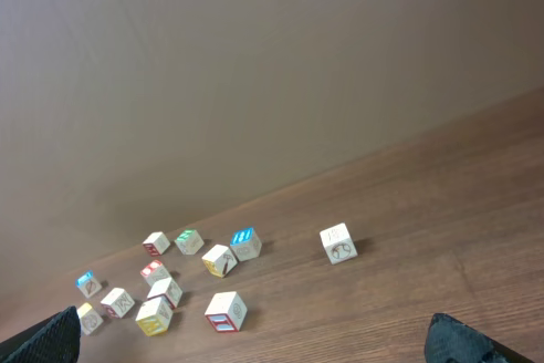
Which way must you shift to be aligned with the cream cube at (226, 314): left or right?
left
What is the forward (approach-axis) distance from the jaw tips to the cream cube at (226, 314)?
~21.1cm
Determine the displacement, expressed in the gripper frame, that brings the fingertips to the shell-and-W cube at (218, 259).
left 4.8cm, down 19.8cm and forward 32.3cm
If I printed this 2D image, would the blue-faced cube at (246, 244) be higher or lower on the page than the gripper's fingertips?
higher
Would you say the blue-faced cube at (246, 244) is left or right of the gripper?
left
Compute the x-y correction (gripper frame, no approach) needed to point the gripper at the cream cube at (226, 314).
left 2.9cm and down 18.8cm
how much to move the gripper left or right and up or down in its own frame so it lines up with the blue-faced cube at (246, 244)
left 1.2cm and down 18.0cm
